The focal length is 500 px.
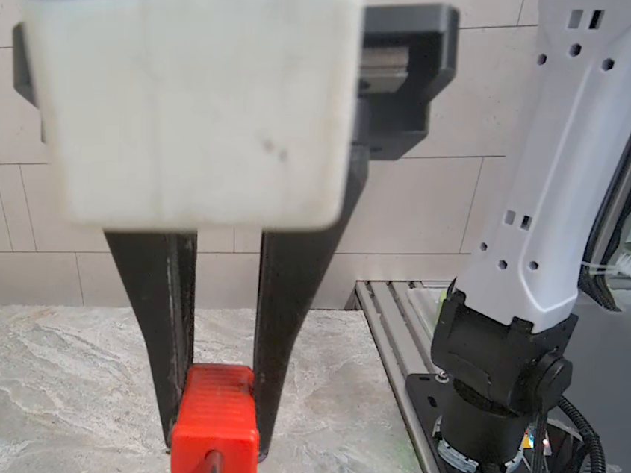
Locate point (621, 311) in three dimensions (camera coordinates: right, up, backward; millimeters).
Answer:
(374, -99, -747)

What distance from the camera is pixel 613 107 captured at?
0.345m

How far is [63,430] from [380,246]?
19.36 inches

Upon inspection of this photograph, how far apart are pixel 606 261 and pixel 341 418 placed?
24.8 cm

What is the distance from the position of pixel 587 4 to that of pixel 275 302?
0.286 metres

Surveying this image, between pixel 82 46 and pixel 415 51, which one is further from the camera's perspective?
pixel 415 51

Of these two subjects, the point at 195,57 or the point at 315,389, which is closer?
the point at 195,57

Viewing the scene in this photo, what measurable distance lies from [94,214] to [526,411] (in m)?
0.429

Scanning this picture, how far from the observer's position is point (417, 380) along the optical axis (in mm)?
558

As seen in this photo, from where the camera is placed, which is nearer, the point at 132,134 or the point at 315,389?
the point at 132,134

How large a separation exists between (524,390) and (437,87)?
1.100ft

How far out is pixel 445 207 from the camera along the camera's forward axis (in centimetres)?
75.6

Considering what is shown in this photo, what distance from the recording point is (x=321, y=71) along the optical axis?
0.159 feet

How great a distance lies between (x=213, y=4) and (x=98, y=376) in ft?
1.819

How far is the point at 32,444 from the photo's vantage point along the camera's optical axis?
0.418m

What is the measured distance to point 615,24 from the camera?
1.082 ft

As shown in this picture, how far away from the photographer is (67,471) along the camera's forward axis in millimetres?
394

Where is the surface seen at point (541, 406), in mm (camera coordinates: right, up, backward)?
(162, -122, -410)

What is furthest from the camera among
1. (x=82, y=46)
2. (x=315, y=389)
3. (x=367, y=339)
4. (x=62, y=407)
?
(x=367, y=339)

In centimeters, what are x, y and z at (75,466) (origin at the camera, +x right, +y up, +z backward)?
(-21.9, -19.7, -40.2)

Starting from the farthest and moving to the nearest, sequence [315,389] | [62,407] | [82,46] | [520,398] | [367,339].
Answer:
[367,339]
[315,389]
[62,407]
[520,398]
[82,46]

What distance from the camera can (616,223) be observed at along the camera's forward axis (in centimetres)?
38.8

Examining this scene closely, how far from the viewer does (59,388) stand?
19.40 inches
